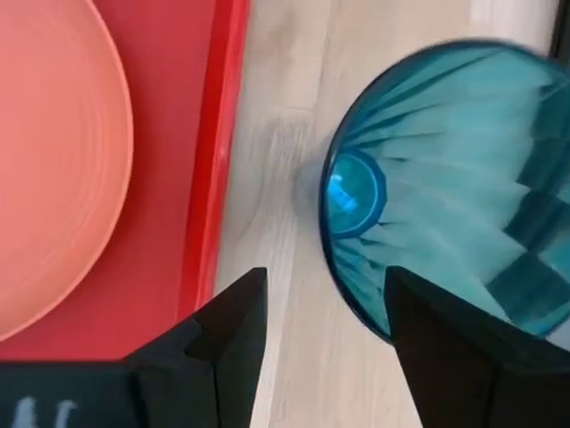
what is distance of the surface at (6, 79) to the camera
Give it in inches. Around 9 inches
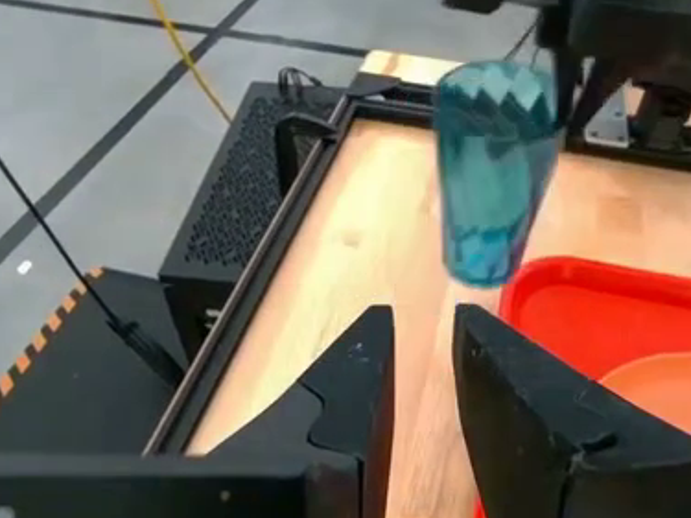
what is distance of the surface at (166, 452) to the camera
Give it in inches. Around 17 inches
